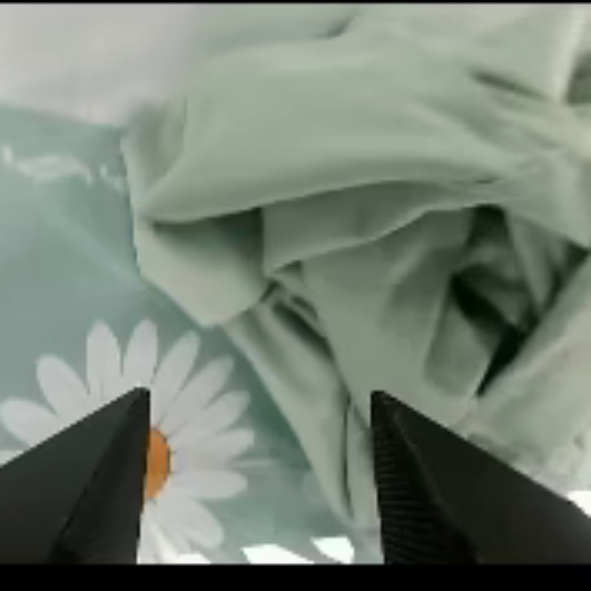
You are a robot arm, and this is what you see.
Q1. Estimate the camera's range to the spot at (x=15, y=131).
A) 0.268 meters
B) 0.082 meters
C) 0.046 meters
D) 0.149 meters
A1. A

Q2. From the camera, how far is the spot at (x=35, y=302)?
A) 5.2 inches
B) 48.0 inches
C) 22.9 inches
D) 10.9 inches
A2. D

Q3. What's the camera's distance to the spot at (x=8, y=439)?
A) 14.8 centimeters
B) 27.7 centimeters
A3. B

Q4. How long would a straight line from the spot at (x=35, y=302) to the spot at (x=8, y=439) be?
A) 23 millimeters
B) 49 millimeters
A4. B

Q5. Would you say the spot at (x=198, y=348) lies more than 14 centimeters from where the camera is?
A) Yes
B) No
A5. A

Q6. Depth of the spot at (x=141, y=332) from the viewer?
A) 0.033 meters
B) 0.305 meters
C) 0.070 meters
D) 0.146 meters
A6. B

